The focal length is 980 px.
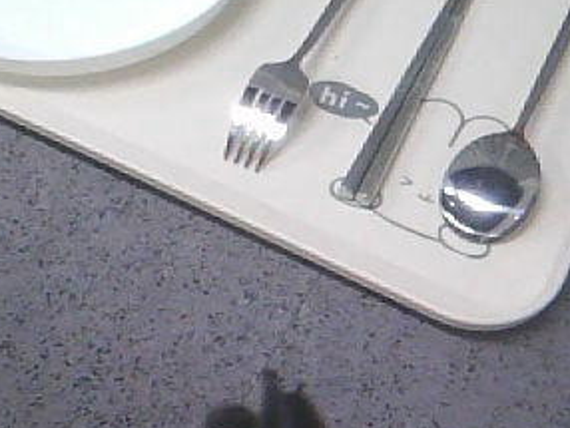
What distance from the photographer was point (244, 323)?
14.36 inches

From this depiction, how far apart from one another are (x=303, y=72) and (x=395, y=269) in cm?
10.8

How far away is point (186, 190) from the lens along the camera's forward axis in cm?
38.4

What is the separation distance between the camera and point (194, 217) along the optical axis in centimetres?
39.1

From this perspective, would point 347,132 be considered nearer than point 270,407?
No

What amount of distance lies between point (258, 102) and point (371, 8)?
0.086 meters

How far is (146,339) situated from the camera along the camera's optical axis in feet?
1.179

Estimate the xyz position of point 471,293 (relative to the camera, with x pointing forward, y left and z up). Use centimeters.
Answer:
(37.2, -7.0, -3.0)

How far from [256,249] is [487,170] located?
0.098 meters

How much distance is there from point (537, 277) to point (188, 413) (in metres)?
0.141

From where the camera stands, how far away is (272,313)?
1.206ft

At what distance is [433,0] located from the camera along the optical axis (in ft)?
1.519

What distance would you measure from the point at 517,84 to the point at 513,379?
0.469 feet

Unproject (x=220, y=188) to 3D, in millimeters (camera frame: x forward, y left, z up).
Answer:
(397, 26, 11)

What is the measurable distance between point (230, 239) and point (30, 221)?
0.080 metres

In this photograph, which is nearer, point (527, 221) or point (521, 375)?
point (521, 375)

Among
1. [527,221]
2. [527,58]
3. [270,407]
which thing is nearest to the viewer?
[270,407]

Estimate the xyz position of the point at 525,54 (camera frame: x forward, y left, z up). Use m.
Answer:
(0.446, -0.108, 0.072)

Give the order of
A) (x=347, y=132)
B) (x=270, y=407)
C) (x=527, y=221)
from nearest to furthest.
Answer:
(x=270, y=407), (x=527, y=221), (x=347, y=132)

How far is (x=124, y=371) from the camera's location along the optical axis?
1.153 ft

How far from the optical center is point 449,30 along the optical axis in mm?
448

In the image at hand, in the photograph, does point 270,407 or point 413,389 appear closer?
point 270,407

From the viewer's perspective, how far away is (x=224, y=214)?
0.379 m
